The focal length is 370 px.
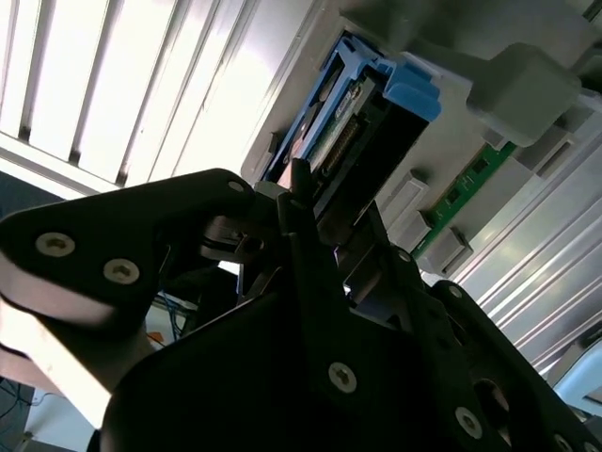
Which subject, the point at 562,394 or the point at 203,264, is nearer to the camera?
the point at 203,264

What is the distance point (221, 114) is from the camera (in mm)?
285

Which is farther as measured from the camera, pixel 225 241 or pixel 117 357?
pixel 225 241

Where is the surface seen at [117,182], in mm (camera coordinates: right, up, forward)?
(-158, 36, 319)

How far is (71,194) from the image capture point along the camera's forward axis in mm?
322

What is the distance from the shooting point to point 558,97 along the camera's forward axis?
13.3cm

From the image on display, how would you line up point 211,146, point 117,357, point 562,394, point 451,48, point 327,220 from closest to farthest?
point 117,357, point 327,220, point 451,48, point 211,146, point 562,394

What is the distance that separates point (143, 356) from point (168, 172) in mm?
265

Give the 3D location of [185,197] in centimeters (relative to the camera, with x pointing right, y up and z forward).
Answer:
(-3.0, 0.7, 9.7)

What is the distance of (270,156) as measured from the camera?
11.16 inches

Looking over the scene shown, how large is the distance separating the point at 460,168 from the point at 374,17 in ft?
0.430

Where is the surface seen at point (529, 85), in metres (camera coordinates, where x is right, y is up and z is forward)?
(0.082, 0.050, 0.132)

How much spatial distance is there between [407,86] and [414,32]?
17.3 cm

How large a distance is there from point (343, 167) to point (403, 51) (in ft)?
0.552

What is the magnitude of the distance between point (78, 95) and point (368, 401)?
308mm

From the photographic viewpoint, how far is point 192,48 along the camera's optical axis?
0.261m

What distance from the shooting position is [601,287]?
364 mm

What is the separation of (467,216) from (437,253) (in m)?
0.041

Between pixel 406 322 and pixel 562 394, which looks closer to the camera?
pixel 406 322

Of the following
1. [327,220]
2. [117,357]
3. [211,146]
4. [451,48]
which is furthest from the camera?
[211,146]

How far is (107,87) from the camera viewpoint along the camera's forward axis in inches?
10.88

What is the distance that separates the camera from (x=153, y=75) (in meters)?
0.272

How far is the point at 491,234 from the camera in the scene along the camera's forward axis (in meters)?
0.334
